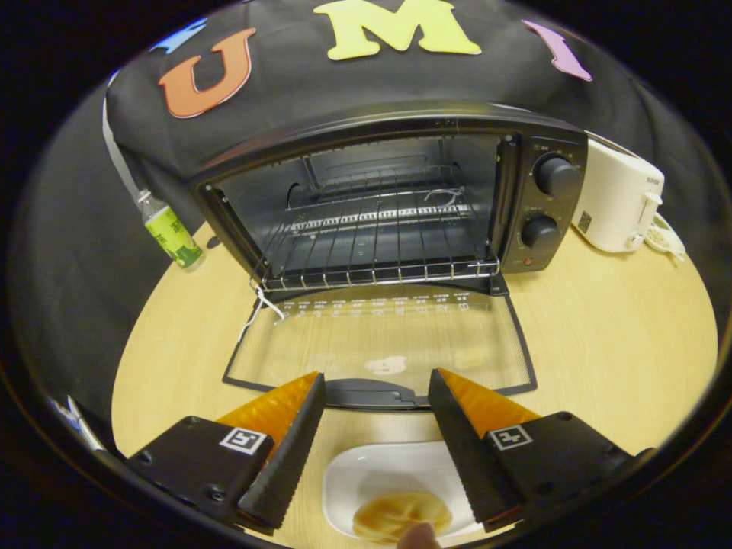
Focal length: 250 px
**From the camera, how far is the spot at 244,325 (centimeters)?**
Its depth is about 28.1 centimeters.

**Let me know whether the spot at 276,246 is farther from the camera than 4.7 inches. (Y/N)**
Y

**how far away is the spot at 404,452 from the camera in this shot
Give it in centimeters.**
14.5 centimeters from the camera.

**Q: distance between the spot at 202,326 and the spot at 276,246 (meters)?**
Approximately 0.182 meters.

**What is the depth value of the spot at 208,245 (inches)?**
Close to 18.4 inches.

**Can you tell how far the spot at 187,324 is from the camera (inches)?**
The camera is 12.2 inches from the spot at 187,324.

